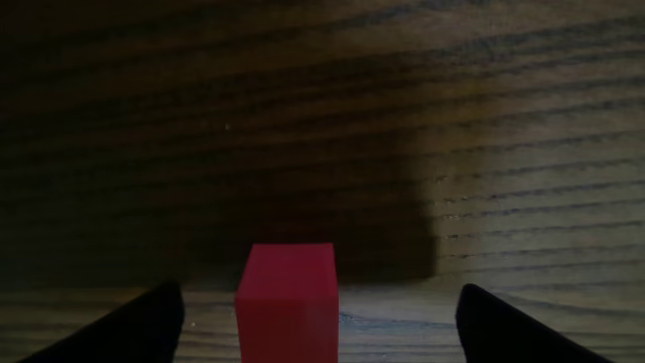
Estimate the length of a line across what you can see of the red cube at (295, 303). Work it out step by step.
Physical size ~ 2.5 cm
Edges: (236, 303), (338, 303)
Size in the image = 338 - 236 = 102 px
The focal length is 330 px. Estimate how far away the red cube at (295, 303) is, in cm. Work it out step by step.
Distance from the camera = focal length * physical size / size in the image = 330 * 2.5 / 102 = 8.1 cm
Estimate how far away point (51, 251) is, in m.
0.106
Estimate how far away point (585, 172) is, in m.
0.101
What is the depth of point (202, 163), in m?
0.097
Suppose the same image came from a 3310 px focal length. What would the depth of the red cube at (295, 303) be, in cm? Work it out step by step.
Distance from the camera = focal length * physical size / size in the image = 3310 * 2.5 / 102 = 81.1 cm
